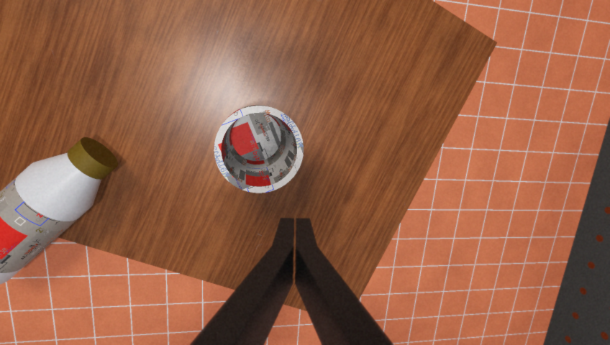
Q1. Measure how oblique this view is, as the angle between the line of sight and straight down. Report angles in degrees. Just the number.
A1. 18

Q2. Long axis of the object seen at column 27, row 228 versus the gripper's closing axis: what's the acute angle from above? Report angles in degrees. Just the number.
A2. 41

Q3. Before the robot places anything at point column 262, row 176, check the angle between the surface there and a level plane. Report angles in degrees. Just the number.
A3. 87

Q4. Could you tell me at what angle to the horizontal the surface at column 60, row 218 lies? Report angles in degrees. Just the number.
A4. 46

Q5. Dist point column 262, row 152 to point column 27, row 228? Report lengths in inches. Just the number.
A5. 7

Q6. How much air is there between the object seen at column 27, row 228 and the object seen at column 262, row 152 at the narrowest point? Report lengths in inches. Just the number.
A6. 3

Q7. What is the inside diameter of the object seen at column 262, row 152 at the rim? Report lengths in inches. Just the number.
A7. 2

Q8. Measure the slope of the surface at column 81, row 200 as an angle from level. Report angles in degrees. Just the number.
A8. 59

